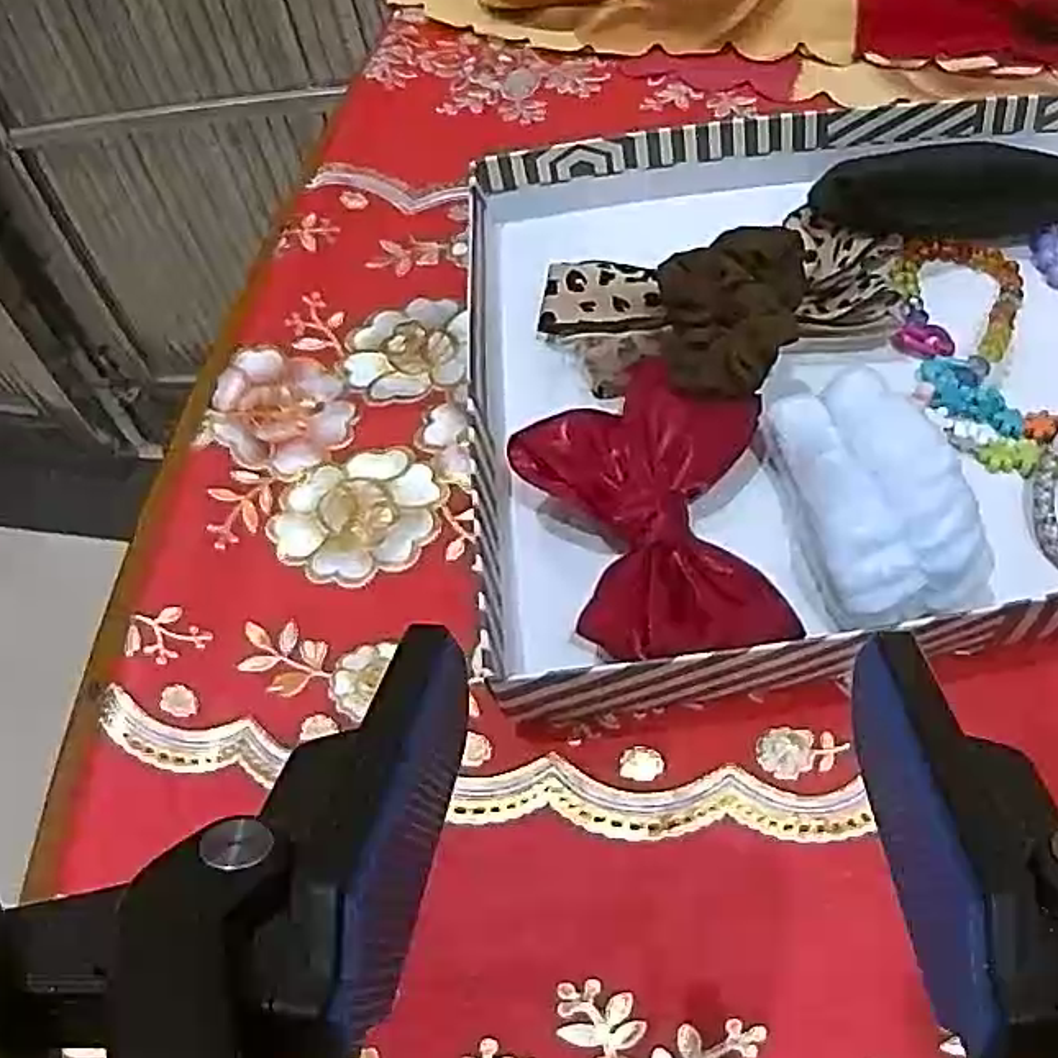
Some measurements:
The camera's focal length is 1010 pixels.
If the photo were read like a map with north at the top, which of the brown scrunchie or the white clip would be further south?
The white clip
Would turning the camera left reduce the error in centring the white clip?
No
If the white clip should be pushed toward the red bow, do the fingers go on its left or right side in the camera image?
Right
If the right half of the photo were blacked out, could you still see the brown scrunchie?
No
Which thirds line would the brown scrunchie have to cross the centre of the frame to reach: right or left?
Left
